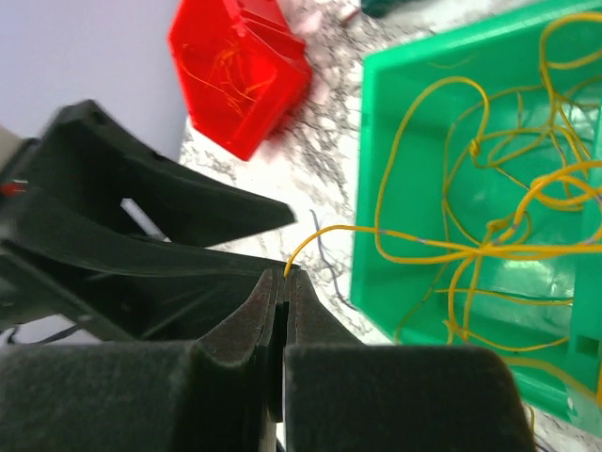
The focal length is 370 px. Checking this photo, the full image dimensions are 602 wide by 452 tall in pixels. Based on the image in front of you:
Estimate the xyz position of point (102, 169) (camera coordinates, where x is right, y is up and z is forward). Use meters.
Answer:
(-0.100, 0.029, 0.182)

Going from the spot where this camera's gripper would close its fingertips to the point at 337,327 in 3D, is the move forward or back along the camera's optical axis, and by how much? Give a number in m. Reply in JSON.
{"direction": "back", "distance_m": 0.064}

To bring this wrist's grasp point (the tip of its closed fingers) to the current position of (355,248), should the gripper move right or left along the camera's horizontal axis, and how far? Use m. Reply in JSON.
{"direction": "right", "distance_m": 0.036}

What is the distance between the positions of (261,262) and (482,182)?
149mm

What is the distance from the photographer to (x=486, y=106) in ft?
0.696

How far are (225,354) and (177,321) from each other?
124mm

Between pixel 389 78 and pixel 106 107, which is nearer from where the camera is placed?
pixel 389 78

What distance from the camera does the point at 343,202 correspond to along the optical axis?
329mm

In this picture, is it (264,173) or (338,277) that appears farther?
(264,173)

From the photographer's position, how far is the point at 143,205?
0.655 feet

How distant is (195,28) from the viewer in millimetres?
416

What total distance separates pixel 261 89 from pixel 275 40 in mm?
88

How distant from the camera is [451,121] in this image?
0.240 meters

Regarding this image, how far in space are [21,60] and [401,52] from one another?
53.3 centimetres

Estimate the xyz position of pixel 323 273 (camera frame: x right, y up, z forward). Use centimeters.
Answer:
(1.9, -4.3, 35.1)

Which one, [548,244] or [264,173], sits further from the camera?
[264,173]

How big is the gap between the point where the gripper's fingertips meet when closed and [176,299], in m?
0.061

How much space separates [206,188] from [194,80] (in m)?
0.262

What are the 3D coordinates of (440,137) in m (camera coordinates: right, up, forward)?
(0.089, 0.059, 0.238)

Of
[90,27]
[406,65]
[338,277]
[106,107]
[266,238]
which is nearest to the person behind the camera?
[406,65]

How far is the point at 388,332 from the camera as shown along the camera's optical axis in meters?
0.232

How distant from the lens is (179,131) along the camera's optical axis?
64.5cm

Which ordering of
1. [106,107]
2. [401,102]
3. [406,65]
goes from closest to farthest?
[406,65]
[401,102]
[106,107]

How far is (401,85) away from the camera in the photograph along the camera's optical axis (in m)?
0.205

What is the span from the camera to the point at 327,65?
1.113ft

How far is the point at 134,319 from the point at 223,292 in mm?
42

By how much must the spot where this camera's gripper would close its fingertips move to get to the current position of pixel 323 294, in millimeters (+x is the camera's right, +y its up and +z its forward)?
(25, -43, 203)
